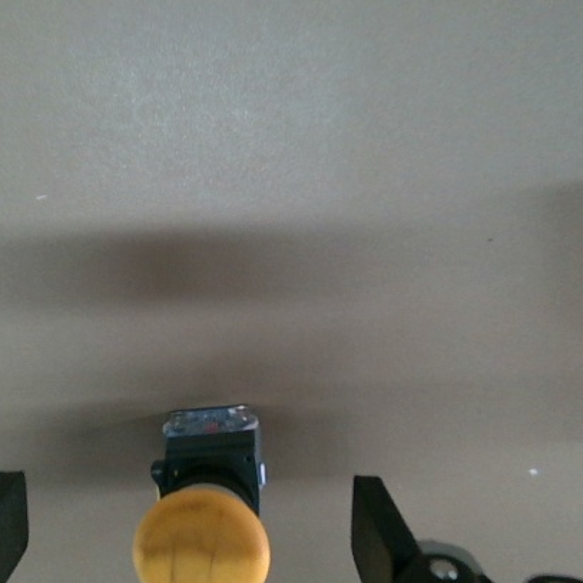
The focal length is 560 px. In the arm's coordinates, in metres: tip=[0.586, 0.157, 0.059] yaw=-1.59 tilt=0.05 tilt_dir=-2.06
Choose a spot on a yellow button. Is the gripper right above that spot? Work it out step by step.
Yellow button: at (201, 555)
Spot straight below the gripper: (194, 490)
Gap right in the picture ≈ 0.002 m
Gap up in the picture ≈ -0.010 m
Picture right, in the arm's axes = (cos(yaw), sin(yaw)) = (cos(-1.59), sin(-1.59)) = (-0.019, -1.000)
Picture up, in the arm's axes = (-sin(yaw), cos(yaw)) = (1.000, -0.019)
Move = gap right · picture right + gap up · picture up = 0.002 · (-0.019, -1.000) + (-0.010) · (1.000, -0.019) = (-0.010, -0.002) m
New position = tip + move = (0.586, 0.157) + (-0.010, -0.002) = (0.576, 0.155) m
Length of the move = √((-0.010)² + (-0.002)²) = 0.010 m
Lined up (within 0.02 m)? 0.010 < 0.02, so yes
